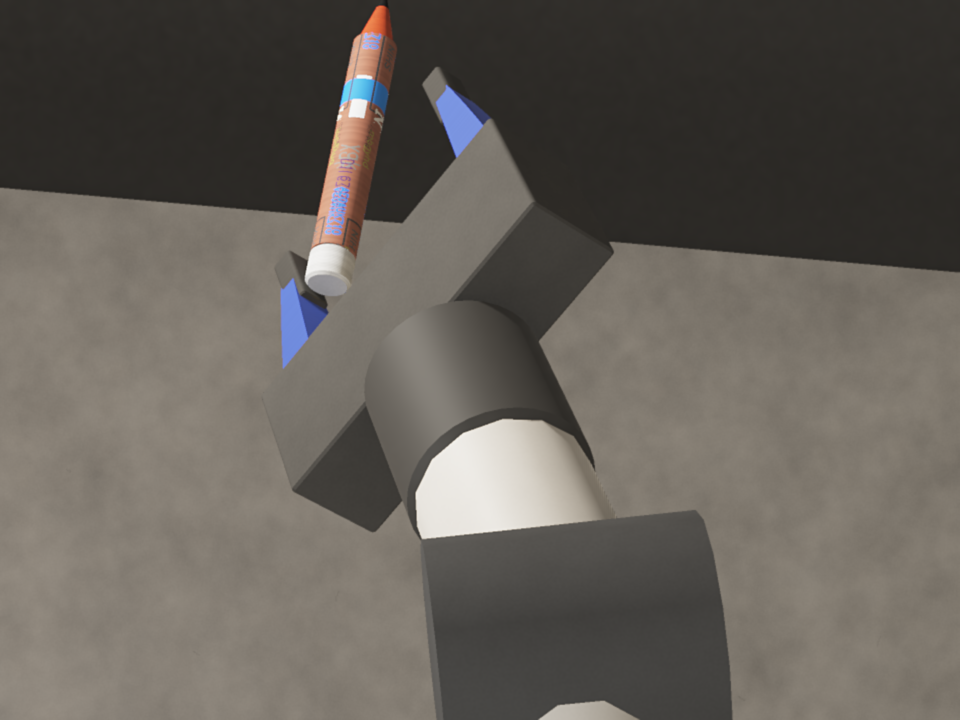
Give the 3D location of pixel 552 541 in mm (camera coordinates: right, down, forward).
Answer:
(18, 45, 732)

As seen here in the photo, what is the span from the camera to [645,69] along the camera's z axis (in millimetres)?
1469

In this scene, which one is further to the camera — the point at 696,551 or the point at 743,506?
the point at 743,506

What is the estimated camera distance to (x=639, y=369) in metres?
2.016

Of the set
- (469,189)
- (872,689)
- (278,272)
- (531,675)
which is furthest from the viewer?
(872,689)

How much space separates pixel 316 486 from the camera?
862 mm

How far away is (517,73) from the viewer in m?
1.504

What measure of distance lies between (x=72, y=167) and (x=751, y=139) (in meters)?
0.500

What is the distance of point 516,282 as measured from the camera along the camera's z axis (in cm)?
84.0

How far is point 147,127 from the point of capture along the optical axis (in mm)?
1739

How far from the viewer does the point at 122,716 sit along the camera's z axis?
197.4 centimetres

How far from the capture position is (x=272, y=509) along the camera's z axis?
1994mm

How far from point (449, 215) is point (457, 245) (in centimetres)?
1.5

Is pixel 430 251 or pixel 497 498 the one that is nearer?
pixel 497 498

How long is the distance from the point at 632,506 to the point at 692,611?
1.290m

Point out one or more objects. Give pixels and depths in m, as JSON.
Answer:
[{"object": "marker", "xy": [352, 157], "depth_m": 0.952}]

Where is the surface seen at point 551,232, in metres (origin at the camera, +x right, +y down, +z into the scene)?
(0.020, -0.036, 0.834)

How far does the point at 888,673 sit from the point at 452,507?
4.179 feet
